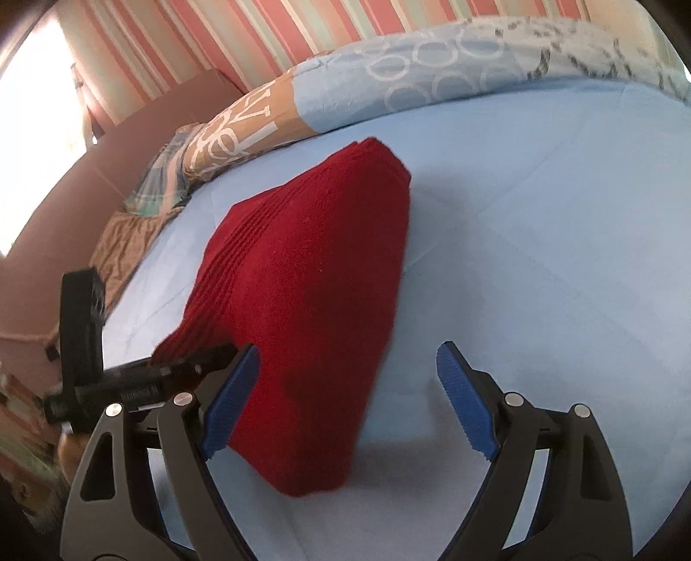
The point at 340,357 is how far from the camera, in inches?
The point at 340,357 sits about 5.6 in away.
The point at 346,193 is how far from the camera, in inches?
The point at 346,193 sits about 7.0 in away.
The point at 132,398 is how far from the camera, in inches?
The point at 132,398 sits about 4.2 in away.
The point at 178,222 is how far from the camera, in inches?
The point at 178,222 sits about 26.9 in away.
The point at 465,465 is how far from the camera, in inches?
The point at 465,465 sits about 4.2 in away.
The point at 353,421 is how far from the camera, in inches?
The point at 353,421 sits about 5.3 in away.
